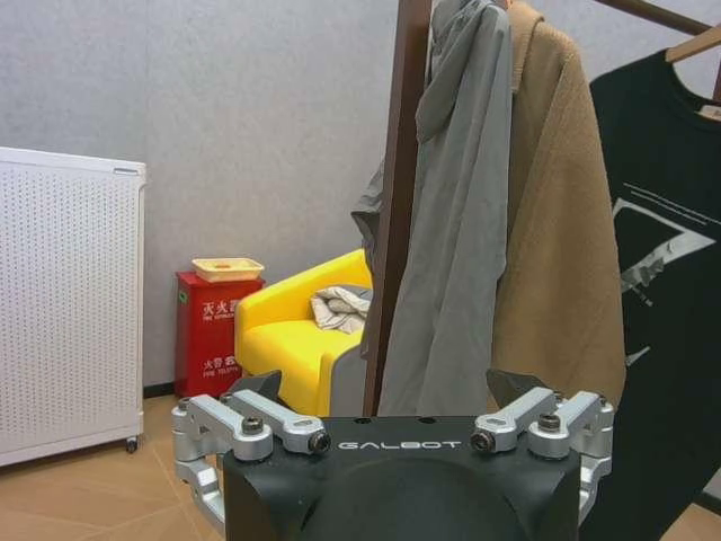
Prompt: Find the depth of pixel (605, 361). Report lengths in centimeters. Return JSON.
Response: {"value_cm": 49.5}

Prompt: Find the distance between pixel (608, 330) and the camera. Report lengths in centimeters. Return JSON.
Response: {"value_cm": 49.1}

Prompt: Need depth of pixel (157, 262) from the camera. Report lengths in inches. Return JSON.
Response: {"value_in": 78.3}

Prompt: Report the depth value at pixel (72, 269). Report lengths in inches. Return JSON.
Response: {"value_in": 57.2}

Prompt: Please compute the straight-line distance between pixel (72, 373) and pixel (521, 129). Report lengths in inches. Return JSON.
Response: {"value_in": 63.7}

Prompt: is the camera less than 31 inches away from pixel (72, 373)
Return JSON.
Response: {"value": false}

